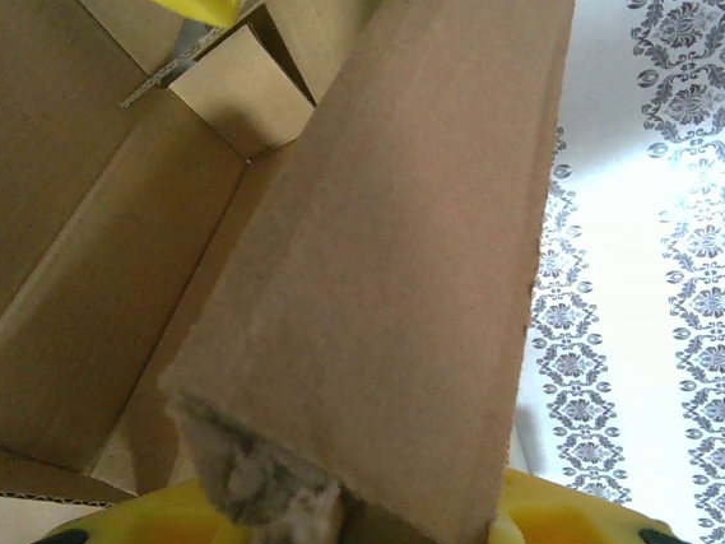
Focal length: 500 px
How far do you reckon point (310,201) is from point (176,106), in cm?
approx 18.4 centimetres

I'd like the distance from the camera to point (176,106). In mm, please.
The camera is 215 millimetres from point (176,106).

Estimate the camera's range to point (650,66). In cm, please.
That's 40.6 centimetres.

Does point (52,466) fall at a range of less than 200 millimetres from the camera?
yes

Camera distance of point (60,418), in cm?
Looks like 15.9 centimetres.

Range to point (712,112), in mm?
About 400 millimetres.

